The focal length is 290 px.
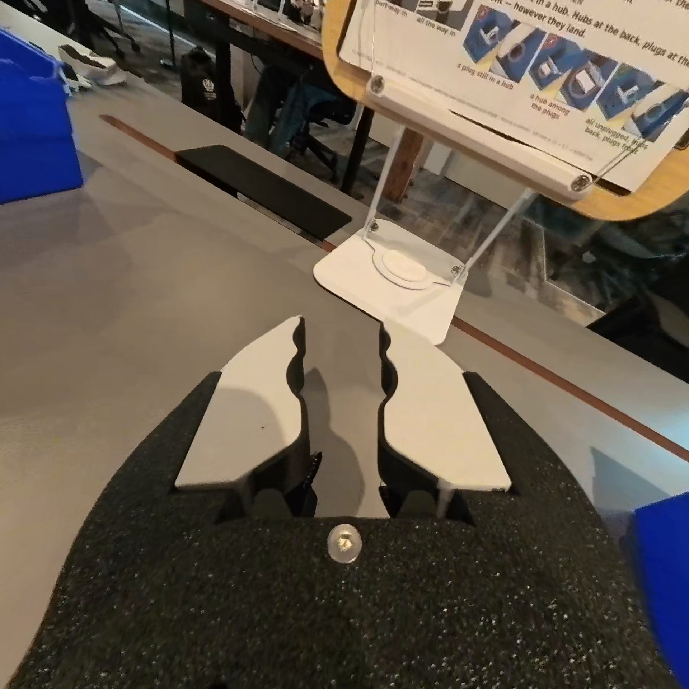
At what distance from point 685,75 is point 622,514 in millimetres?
339

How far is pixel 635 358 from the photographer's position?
1.405 feet

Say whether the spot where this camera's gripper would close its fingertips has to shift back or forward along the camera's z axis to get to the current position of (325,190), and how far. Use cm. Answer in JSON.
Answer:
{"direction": "forward", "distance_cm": 33.6}

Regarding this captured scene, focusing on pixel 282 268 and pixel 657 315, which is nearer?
pixel 282 268

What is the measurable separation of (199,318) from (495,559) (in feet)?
0.831

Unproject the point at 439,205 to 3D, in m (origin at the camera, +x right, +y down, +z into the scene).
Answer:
(0.869, -1.264, 2.635)

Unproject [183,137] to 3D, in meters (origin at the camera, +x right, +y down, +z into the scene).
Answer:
(-0.247, -0.318, 0.444)

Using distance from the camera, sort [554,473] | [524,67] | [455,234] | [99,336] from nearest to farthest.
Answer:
[554,473], [99,336], [524,67], [455,234]

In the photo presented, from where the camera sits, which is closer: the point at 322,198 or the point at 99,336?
the point at 99,336

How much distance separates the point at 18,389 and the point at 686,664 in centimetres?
41.7

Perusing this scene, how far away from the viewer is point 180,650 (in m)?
0.038

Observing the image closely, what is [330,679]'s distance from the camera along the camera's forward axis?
3.6 centimetres

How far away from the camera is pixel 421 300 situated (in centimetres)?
35.3

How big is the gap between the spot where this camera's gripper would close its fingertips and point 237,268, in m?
0.201

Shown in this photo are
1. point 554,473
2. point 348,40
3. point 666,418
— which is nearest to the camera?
point 554,473

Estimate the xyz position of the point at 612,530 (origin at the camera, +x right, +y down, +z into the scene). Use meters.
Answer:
(0.215, 0.149, 0.232)

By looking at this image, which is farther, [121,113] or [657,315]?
[657,315]

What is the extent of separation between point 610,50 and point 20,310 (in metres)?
0.465

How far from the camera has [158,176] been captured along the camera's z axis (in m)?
0.360

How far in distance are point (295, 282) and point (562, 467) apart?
0.923 ft

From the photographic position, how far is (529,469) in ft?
0.210

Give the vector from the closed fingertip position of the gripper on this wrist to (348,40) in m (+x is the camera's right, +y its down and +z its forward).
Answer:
(0.003, -0.257, 0.111)

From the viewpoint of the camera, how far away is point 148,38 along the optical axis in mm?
3219

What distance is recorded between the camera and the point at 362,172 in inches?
101.65

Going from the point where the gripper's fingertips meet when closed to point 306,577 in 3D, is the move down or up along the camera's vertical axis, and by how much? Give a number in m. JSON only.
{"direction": "down", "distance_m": 0.046}

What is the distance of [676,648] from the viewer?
171 millimetres

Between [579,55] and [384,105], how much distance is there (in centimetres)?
14.8
